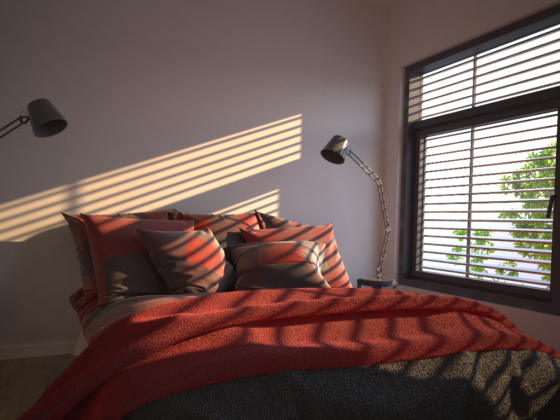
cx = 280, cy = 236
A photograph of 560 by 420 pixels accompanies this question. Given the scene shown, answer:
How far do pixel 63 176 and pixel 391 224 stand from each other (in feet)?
8.94

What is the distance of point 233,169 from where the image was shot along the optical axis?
3846mm

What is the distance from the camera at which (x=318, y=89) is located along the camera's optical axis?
4.15m

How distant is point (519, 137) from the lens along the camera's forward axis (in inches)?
134

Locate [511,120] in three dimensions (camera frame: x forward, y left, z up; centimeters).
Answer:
(346, -166, 83)

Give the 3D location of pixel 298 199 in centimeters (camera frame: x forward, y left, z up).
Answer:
(411, -16, 32)

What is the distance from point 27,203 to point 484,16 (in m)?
3.44

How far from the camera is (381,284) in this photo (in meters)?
3.84

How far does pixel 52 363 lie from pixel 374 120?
326 centimetres

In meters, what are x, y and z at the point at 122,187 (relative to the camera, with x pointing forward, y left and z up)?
(3.49, 1.13, 0.35)

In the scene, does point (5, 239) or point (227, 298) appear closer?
point (227, 298)

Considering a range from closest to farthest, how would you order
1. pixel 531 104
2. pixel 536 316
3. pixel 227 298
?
pixel 227 298 → pixel 536 316 → pixel 531 104

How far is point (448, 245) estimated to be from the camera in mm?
3999

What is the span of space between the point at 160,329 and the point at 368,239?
120 inches

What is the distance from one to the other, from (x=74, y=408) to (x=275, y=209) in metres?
2.62

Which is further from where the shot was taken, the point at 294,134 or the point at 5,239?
the point at 294,134

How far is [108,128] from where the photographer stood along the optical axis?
3427 millimetres

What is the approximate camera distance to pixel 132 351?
1.58 m

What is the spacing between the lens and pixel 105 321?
241 centimetres

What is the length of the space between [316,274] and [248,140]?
1477 millimetres

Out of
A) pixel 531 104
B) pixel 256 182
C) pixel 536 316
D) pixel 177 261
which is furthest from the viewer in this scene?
pixel 256 182

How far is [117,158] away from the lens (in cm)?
346

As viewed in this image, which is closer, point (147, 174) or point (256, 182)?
point (147, 174)
